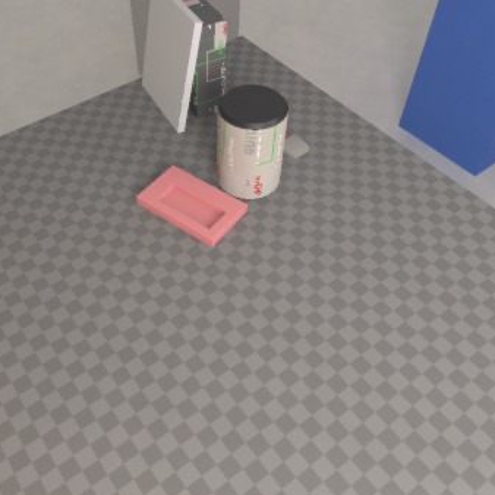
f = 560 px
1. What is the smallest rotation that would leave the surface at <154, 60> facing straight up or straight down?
~79°
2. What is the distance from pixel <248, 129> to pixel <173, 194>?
~13 cm
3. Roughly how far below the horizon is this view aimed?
~51°
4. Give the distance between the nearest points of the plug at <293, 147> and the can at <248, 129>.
~3 cm
